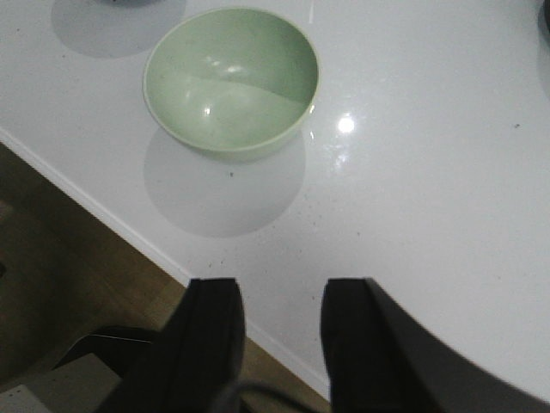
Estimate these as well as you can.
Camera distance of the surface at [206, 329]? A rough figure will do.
9 cm.

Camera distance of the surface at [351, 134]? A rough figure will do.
36 cm.

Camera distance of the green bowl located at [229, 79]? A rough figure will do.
38 cm.

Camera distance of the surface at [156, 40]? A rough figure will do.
41 cm.

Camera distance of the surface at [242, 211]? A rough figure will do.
34 cm.

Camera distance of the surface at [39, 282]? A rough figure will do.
110 cm.

